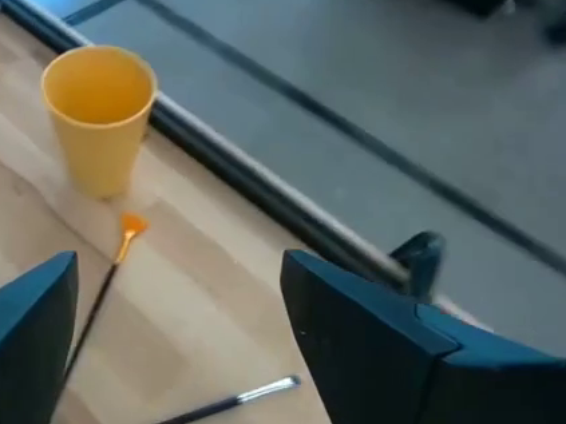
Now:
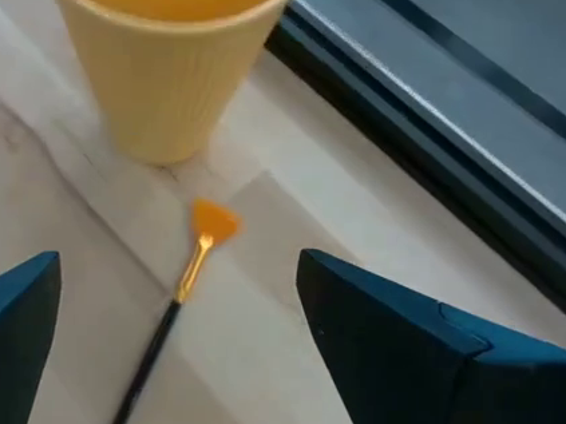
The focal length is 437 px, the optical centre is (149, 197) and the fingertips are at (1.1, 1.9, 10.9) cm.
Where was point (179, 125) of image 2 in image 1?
[110, 171]
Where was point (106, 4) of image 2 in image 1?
[72, 116]
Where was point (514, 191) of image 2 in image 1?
[291, 200]
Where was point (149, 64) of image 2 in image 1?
[94, 142]
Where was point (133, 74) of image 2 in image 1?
[87, 147]
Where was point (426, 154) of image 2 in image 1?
[242, 182]
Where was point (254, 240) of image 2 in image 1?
[156, 231]
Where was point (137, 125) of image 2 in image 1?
[89, 173]
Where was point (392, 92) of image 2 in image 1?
[220, 151]
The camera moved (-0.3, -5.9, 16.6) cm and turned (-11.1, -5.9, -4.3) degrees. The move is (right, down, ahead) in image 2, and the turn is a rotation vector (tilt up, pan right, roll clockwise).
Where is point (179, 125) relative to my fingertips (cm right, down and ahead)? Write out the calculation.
Match in image 1: (110, 171)
Lens distortion: small
Without the rotation = (110, 171) rotated by (11.1, 5.9, 4.3) degrees = (160, 83)
Disparity in y = 83 - 125 = -42 px
Pixels from centre = 83 - 197 = -114 px
Depth = (focal length * move down - pixels from centre * move ahead) / disparity = (437 * (-5.9) - (-114) * 16.6) / (-42) = (-2578.3 - (-1892.4)) / (-42) = -685.9 / (-42) = 16.3 cm
Right of the camera = (x - centre x) * depth / focal length = (179 - 149) * 16.3 / 437 = 1.1 cm
Down from the camera = (y - centre y) * depth / focal length = (125 - 197) * 16.3 / 437 = -2.7 cm
Offset = (right, down, depth) - fingertips = (1.1, -2.7, 16.3) - (1.1, 1.9, 10.9) = (0.0, -4.6, 5.4) cm
Is that point where the fingertips would close? no
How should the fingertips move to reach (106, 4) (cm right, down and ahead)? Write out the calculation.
Match in image 1: (72, 116)
Lens distortion: small, but there's too little parallax to triangulate reliably
Depth by eye ~ 16.7 cm
Right of the camera = (x - centre x) * depth / focal length = (106 - 149) * 16.7 / 437 = -1.6 cm
Down from the camera = (y - centre y) * depth / focal length = (4 - 197) * 16.7 / 437 = -7.4 cm
Offset = (right, down, depth) - fingertips = (-1.6, -7.4, 16.7) - (1.1, 1.9, 10.9) = (-2.7, -9.3, 5.8) cm
Is that point where the fingertips would close? no
